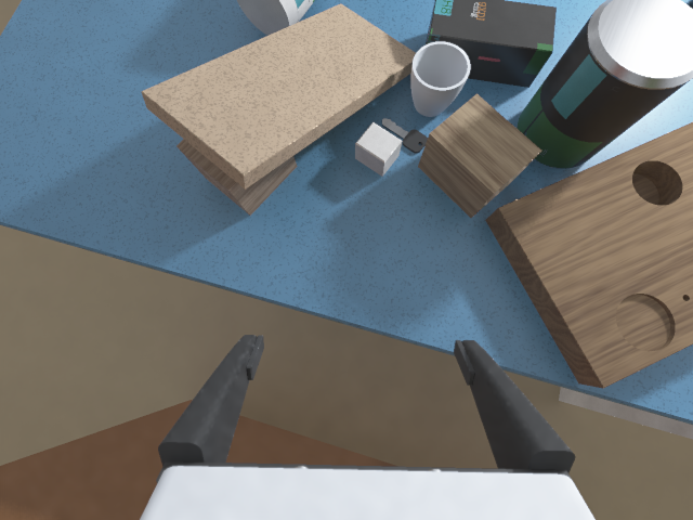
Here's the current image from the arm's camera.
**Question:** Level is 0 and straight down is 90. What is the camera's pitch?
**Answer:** approx. 77 degrees

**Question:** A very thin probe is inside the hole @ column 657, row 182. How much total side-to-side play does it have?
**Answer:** approx. 3.9 cm

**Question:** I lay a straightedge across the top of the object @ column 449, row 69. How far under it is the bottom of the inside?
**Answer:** approx. 4.3 cm

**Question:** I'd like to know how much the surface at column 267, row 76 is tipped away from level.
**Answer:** approx. 20 degrees

